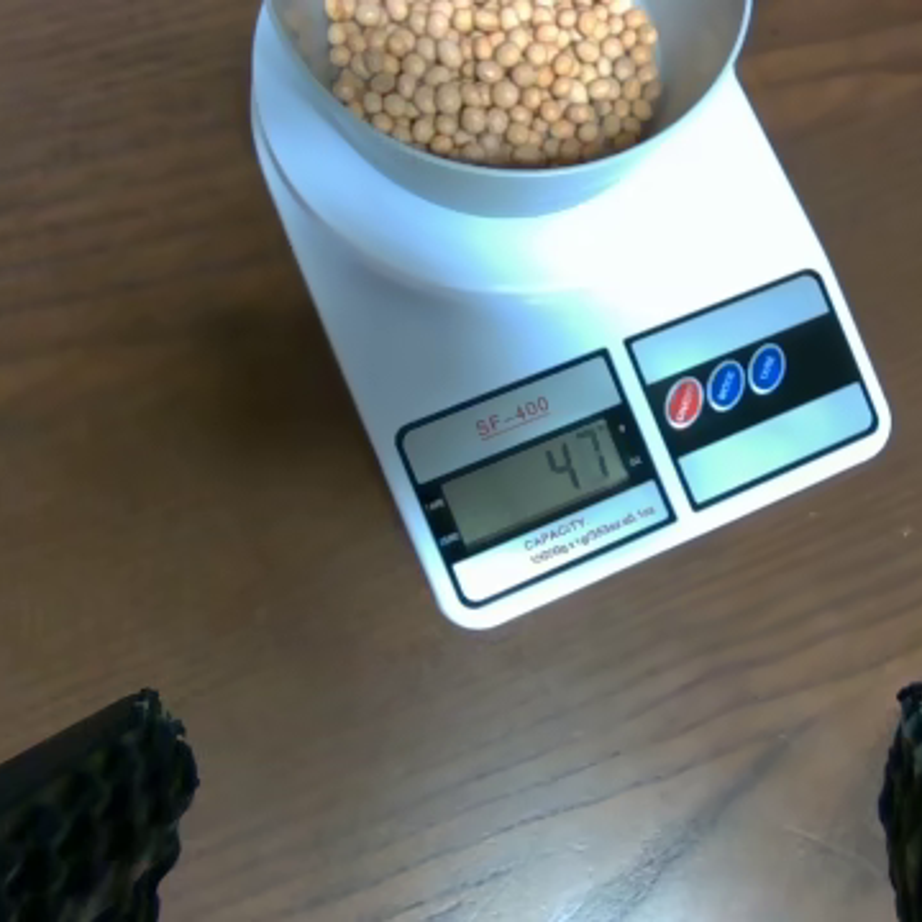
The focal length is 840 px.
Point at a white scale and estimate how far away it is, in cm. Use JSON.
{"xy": [564, 306], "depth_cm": 24.6}
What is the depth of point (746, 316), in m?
0.255
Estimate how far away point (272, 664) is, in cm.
23.9
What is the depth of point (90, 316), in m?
0.252
